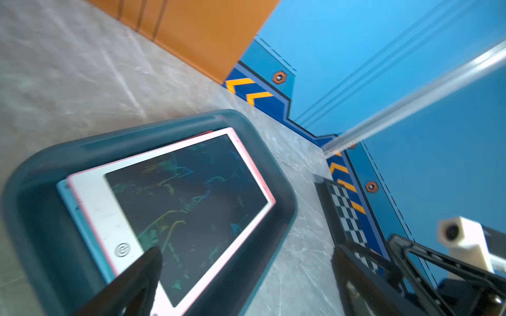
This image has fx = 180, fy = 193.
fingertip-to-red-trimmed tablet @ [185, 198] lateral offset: 9 centimetres left.
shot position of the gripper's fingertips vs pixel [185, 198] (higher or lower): Lower.
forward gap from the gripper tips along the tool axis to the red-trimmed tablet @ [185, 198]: 15 centimetres.
